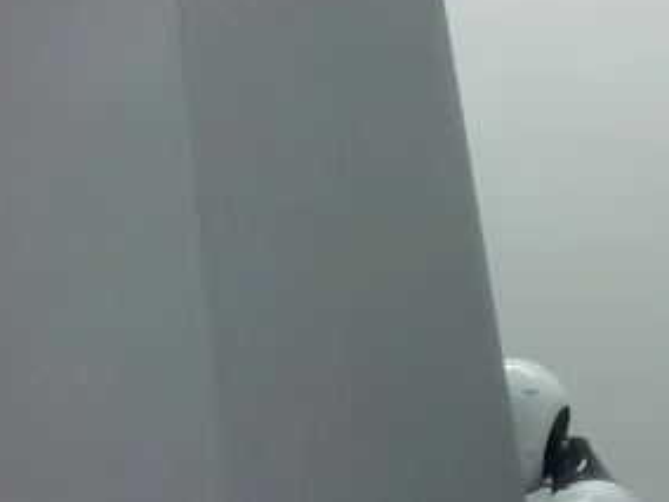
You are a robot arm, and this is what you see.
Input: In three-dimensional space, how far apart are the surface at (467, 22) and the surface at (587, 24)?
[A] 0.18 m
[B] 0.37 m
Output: B
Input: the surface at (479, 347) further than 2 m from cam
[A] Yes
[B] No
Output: B
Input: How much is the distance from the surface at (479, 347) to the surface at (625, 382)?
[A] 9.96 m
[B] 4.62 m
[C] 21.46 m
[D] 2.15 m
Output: D
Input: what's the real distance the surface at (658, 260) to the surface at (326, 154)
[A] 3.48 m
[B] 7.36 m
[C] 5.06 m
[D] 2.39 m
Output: D
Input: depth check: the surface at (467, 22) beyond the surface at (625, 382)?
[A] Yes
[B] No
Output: A
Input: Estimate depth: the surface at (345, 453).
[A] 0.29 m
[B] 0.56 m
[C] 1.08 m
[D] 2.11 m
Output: C
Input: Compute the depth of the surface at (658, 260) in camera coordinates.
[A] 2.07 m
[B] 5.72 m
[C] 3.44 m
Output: C
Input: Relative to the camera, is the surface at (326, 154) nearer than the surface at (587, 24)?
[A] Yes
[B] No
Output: A
